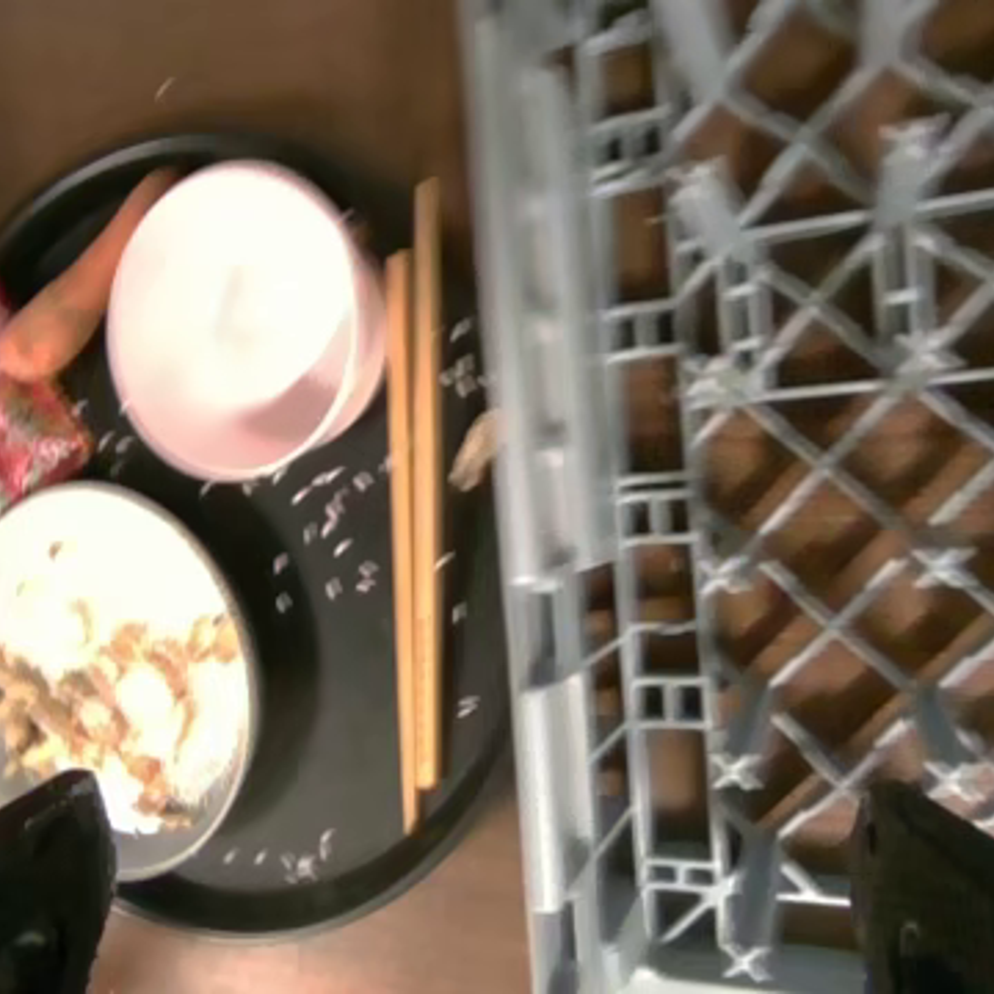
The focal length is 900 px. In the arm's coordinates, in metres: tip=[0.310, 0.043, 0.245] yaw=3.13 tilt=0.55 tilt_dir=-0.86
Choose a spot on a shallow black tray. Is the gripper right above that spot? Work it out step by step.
Shallow black tray: pixel (313, 826)
Spot straight below the gripper: (726, 575)
Gap right in the picture ≈ -0.179 m
Gap up in the picture ≈ -0.122 m
Picture right, in the arm's axes = (cos(yaw), sin(yaw)) = (cos(3.13), sin(3.13)) = (-1.000, 0.012)
Picture up, in the arm's axes = (-sin(yaw), cos(yaw)) = (-0.012, -1.000)
Move = gap right * picture right + gap up * picture up = -0.179 * (-1.000, 0.012) + (-0.122) * (-0.012, -1.000) = (0.180, 0.120) m
Target = tip + move = (0.310, 0.043) + (0.180, 0.120) = (0.490, 0.163) m
Length of the move = sqrt(0.180^2 + 0.120^2) = 0.216 m
Lined up (within 0.02 m)? 0.216 >= 0.02, so no
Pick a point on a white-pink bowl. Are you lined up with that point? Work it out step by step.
White-pink bowl: pixel (244, 313)
Spot straight below the gripper: (726, 575)
Gap right in the picture ≈ -0.209 m
Gap up in the picture ≈ 0.108 m
Picture right, in the arm's axes = (cos(yaw), sin(yaw)) = (cos(3.13), sin(3.13)) = (-1.000, 0.012)
Picture up, in the arm's axes = (-sin(yaw), cos(yaw)) = (-0.012, -1.000)
Move = gap right * picture right + gap up * picture up = -0.209 * (-1.000, 0.012) + 0.108 * (-0.012, -1.000) = (0.208, -0.111) m
Target = tip + move = (0.310, 0.043) + (0.208, -0.111) = (0.518, -0.068) m
Length of the move = sqrt(0.208^2 + (-0.111)^2) = 0.236 m
Lined up (within 0.02 m)? 0.236 >= 0.02, so no
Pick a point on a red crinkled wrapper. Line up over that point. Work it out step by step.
Red crinkled wrapper: pixel (28, 443)
Spot straight below the gripper: (726, 575)
Gap right in the picture ≈ -0.329 m
Gap up in the picture ≈ 0.050 m
Picture right, in the arm's axes = (cos(yaw), sin(yaw)) = (cos(3.13), sin(3.13)) = (-1.000, 0.012)
Picture up, in the arm's axes = (-sin(yaw), cos(yaw)) = (-0.012, -1.000)
Move = gap right * picture right + gap up * picture up = -0.329 * (-1.000, 0.012) + 0.050 * (-0.012, -1.000) = (0.328, -0.054) m
Target = tip + move = (0.310, 0.043) + (0.328, -0.054) = (0.638, -0.011) m
Length of the move = sqrt(0.328^2 + (-0.054)^2) = 0.332 m
Lined up already (within 0.02 m)? 0.332 >= 0.02, so no
